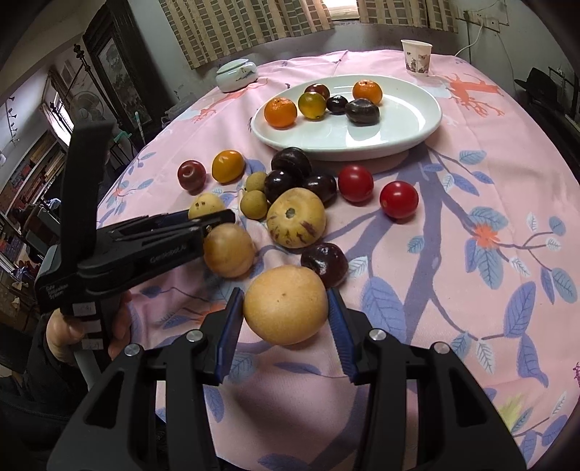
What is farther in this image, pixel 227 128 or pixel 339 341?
pixel 227 128

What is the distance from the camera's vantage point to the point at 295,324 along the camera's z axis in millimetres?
101

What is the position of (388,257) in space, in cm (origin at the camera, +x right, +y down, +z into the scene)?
(7.3, 1.5, 15.0)

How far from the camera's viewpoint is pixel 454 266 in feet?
0.42

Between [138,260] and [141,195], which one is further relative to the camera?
[141,195]

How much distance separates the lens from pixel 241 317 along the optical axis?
109 mm

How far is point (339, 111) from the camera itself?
0.27 meters

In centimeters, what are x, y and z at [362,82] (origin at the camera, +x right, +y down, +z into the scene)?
(10.9, -22.5, 25.5)

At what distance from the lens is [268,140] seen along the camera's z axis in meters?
0.22

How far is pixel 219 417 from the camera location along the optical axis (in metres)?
0.10

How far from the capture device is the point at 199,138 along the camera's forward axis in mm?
387

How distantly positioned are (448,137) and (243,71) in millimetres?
588

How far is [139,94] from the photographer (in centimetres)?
112.5

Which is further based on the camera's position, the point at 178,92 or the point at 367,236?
the point at 178,92

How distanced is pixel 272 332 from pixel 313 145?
21.4cm

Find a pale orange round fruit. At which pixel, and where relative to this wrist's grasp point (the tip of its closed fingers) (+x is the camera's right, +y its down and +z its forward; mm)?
(285,304), offset (-2, -4, -26)
